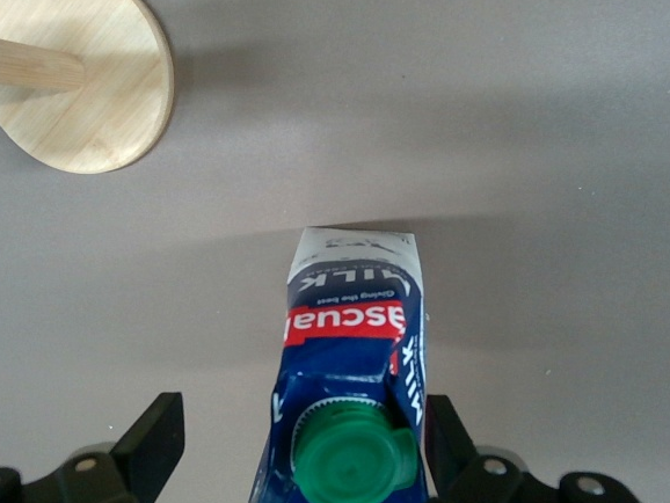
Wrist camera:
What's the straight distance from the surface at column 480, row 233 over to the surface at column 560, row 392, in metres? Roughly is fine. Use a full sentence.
As the crow flies, the surface at column 480, row 233 to the surface at column 560, row 392 is 0.14 metres.
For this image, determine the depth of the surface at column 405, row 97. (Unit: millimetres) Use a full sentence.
Relative to the camera, the surface at column 405, row 97 sits at a depth of 278 millimetres.
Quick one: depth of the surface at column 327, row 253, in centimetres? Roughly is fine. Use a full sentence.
The camera sees the surface at column 327, row 253 at a depth of 22 centimetres.
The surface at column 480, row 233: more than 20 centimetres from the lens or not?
Yes.
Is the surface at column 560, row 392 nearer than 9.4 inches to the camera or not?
No.
